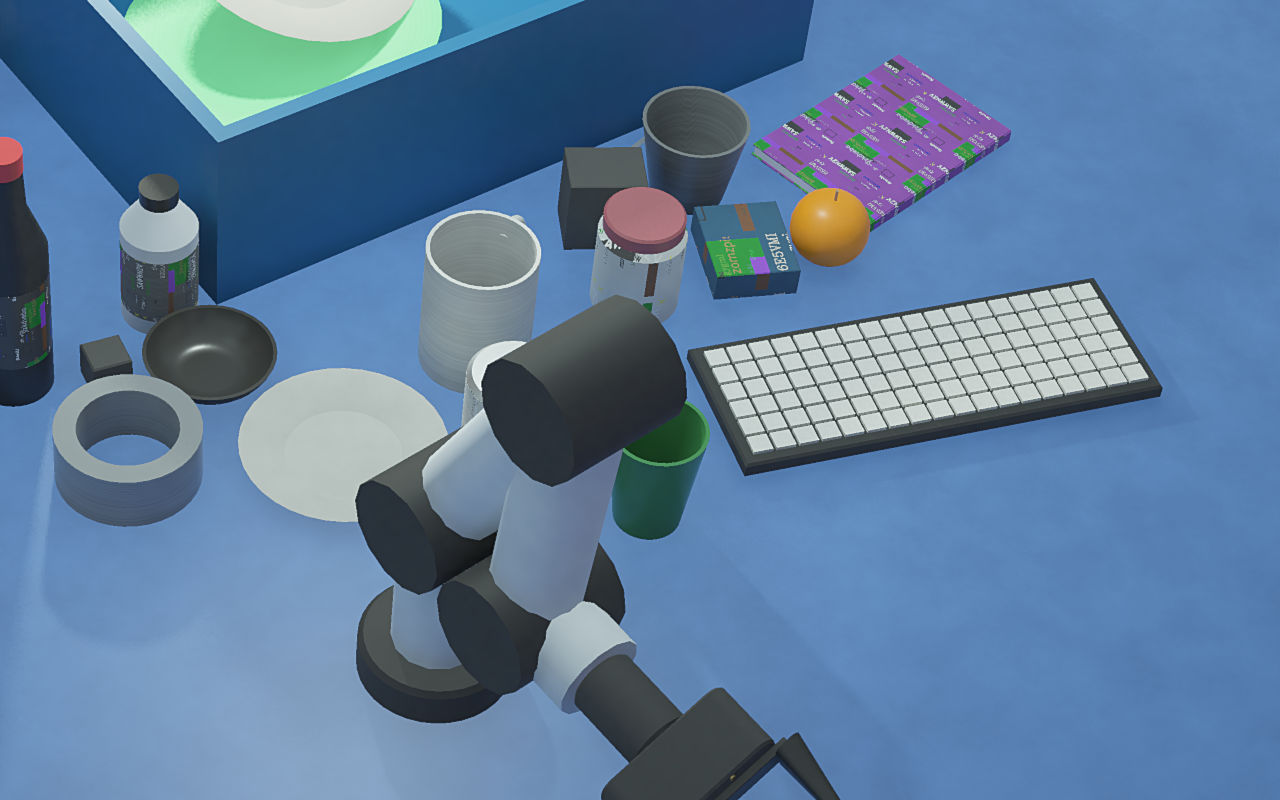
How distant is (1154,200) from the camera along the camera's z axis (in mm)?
2625

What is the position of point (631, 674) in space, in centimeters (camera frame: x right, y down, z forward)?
(-0.6, 17.9, 200.0)

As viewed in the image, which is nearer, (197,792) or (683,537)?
(197,792)

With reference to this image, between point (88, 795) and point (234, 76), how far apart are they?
2.334ft

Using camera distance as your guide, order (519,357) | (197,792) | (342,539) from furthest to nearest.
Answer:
(342,539)
(197,792)
(519,357)

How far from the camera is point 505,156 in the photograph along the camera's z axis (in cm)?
252.8

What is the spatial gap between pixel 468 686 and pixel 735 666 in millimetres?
206

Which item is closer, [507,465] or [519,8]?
[507,465]

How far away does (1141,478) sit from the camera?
94.22 inches

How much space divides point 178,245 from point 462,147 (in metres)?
0.27

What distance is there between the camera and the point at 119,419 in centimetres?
230.0

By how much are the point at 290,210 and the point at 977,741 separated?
678 mm

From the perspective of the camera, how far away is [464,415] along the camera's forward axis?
2.27 m

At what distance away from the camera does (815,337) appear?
244.4cm

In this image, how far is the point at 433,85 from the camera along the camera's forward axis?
2412mm

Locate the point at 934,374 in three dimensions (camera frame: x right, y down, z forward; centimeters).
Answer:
(23.2, -2.0, 242.7)

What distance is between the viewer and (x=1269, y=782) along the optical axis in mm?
2196

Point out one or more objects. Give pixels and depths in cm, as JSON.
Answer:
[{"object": "jar", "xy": [641, 250], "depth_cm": 238.6}, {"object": "mug", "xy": [475, 291], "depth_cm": 230.1}]
